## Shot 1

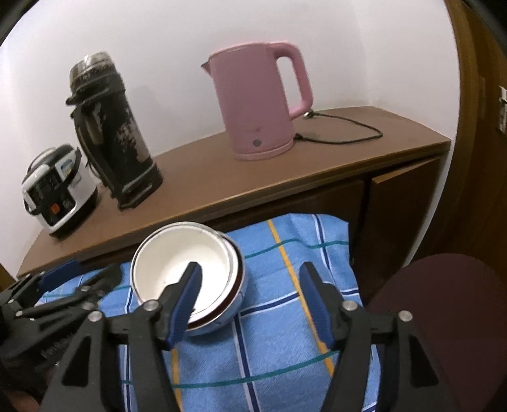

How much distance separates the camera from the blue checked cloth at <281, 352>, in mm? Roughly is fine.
161 mm
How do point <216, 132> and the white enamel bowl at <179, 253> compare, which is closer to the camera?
The white enamel bowl at <179, 253>
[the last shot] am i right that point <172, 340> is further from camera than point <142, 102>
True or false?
False
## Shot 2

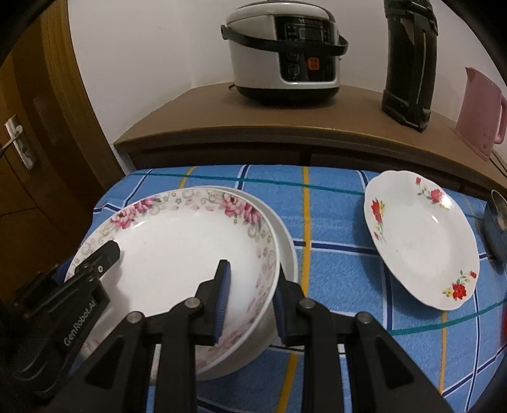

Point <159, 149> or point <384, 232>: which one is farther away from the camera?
Point <159, 149>
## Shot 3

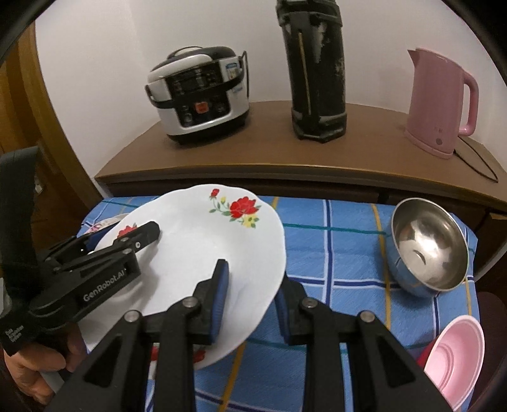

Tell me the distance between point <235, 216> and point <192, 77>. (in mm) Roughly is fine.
295 mm
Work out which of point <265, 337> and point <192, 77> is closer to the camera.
Point <265, 337>
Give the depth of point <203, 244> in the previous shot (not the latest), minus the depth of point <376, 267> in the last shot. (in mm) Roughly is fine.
-31 mm
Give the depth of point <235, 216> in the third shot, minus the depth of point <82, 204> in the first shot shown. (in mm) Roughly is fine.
-204 mm
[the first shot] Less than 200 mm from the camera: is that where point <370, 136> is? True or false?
False
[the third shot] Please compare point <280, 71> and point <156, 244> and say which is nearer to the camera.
Point <156, 244>
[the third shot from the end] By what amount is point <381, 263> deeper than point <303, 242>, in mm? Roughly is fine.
250 mm
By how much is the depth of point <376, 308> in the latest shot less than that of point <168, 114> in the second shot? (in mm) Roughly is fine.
196 mm
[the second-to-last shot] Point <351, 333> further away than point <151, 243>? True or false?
False
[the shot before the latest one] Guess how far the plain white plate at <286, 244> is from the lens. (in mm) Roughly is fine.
166 mm
